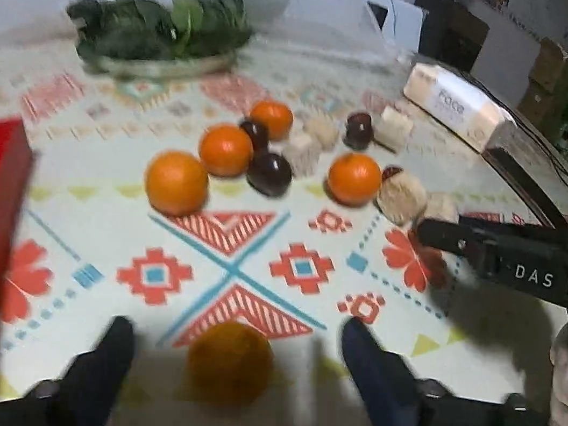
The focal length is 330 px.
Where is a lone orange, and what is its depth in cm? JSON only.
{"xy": [231, 371], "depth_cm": 11.4}
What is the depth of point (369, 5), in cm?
52.4
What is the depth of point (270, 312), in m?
0.157
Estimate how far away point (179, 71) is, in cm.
28.9
